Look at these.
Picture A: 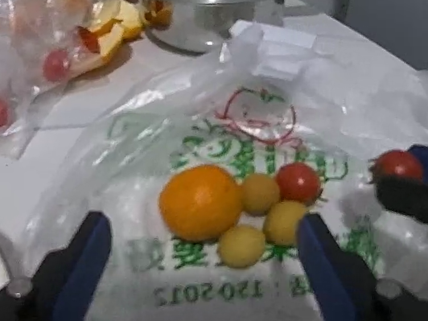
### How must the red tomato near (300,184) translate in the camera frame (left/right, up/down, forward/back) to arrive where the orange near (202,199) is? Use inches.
left by 2.3 inches, then down by 0.1 inches, then back by 1.1 inches

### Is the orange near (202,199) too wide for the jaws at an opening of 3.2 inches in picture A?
no

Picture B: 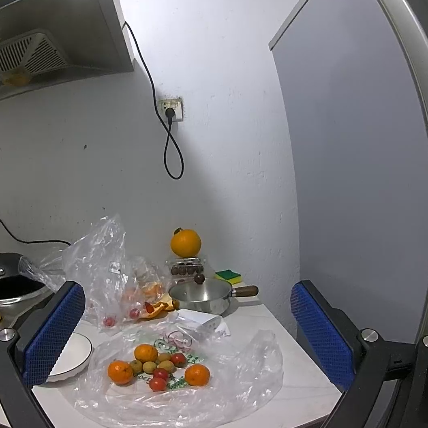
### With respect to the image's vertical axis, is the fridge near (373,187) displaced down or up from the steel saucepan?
up

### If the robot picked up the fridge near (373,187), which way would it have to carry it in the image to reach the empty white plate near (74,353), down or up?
down

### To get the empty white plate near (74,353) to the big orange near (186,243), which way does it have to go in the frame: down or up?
up

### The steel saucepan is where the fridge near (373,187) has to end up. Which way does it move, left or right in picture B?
left

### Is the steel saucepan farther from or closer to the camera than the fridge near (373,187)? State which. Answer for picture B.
farther

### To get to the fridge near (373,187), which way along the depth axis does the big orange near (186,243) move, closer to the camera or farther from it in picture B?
closer

